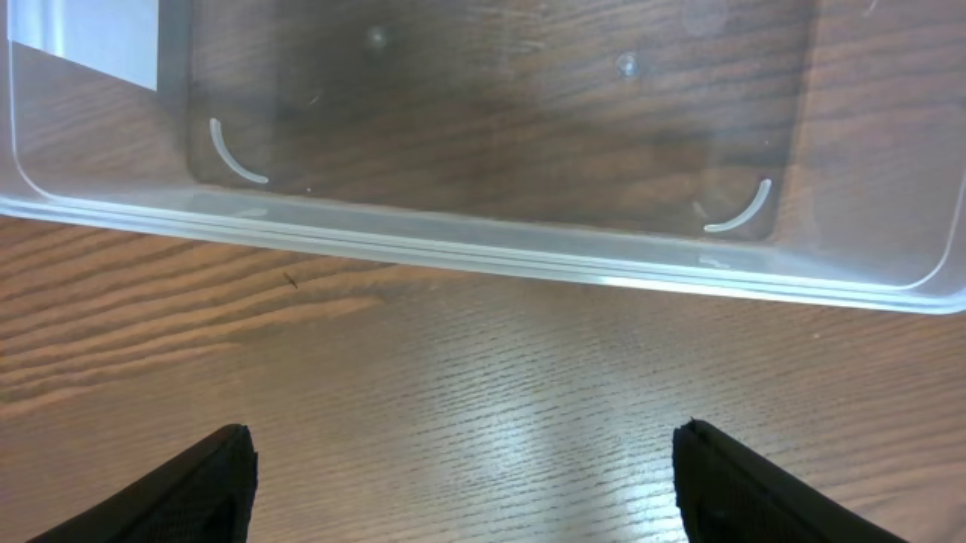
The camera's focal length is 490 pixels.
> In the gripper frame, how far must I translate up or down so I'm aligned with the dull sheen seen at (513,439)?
11.9 centimetres down
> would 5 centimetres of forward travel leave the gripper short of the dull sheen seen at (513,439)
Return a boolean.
true
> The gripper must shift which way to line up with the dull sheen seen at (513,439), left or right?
right
